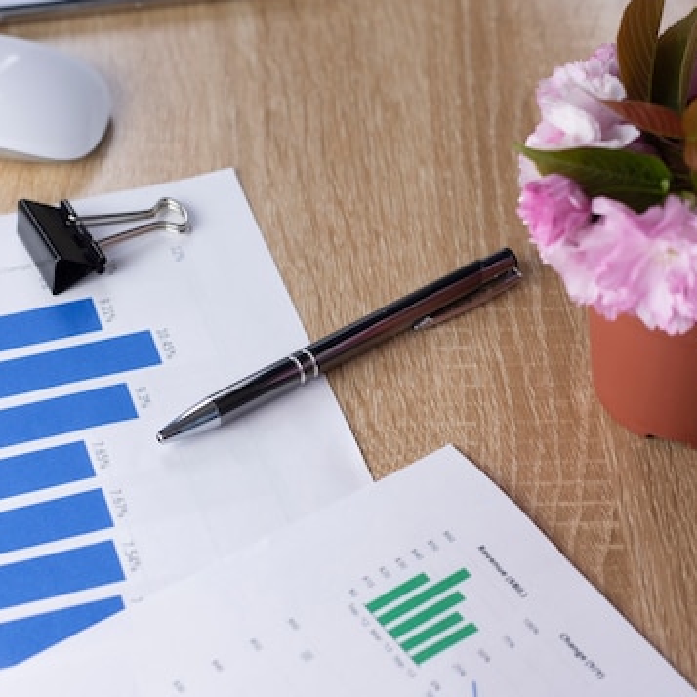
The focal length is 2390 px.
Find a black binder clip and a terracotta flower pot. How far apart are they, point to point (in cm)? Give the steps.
Black binder clip: at (75, 239), depth ~ 77.5 cm
Terracotta flower pot: at (676, 383), depth ~ 70.5 cm
Offset in the image plane ~ 19.0 cm
Depth offset = 77.5 - 70.5 = 7.0 cm
Distance = sqrt(offset in the image plane**2 + depth offset**2) = sqrt(19.0**2 + 7.0**2) = 20.2 cm
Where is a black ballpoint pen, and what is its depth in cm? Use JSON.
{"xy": [352, 342], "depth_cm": 75.0}
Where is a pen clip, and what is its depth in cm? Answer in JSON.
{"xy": [473, 299], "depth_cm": 77.0}
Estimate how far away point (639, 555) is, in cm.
70.4
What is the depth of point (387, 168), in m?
0.81
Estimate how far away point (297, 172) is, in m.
0.81
